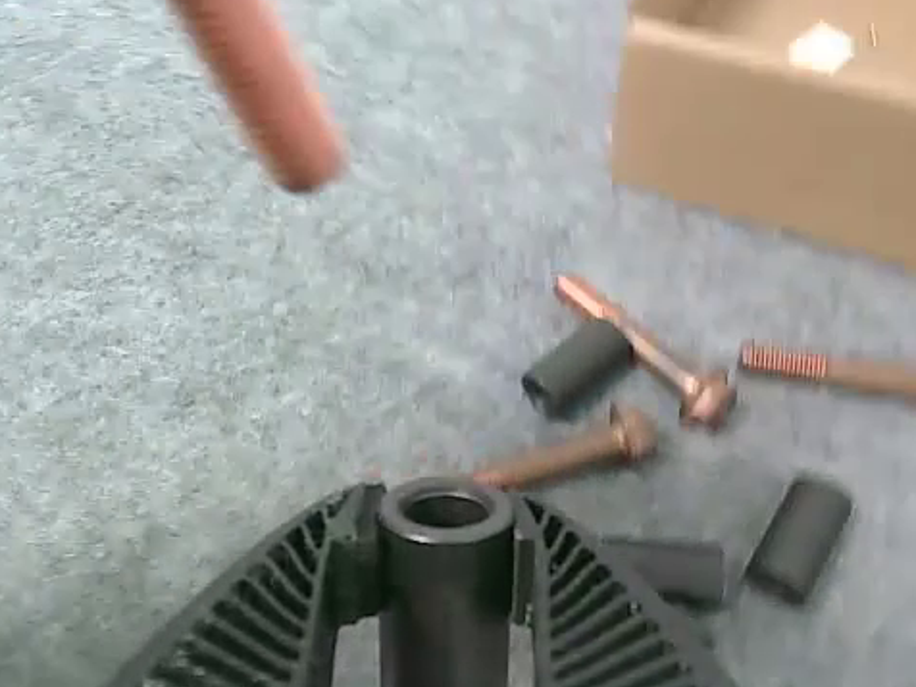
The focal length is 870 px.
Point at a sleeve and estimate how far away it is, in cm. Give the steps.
Pixel: (443, 639)
Edge pixels: (380, 619), (510, 619)
Apparent size = 510 - 380 = 130 px
Actual size ≈ 1.9 cm
Distance from the camera = focal length · actual size / apparent size = 870 · 1.9 / 130 = 12.7 cm
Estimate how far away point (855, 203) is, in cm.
27.9
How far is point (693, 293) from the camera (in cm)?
29.9
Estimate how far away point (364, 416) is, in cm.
27.7
